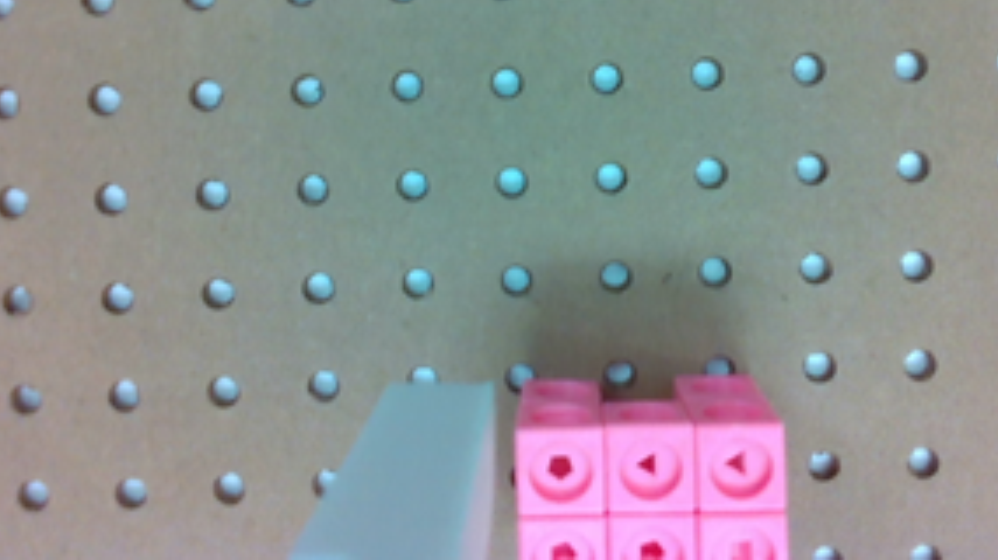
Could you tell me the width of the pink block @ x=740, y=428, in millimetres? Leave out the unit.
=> 18
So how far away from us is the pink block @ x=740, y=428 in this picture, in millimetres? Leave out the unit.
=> 234
